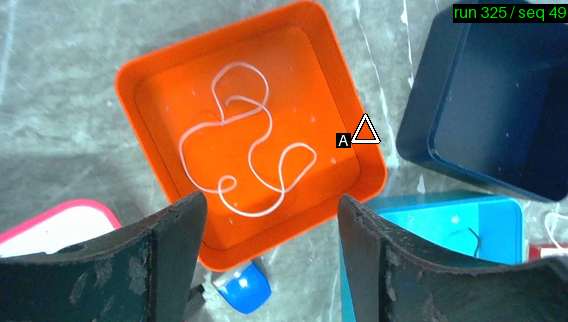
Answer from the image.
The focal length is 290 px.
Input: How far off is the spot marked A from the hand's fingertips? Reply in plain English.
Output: The spot marked A is 14.9 cm away.
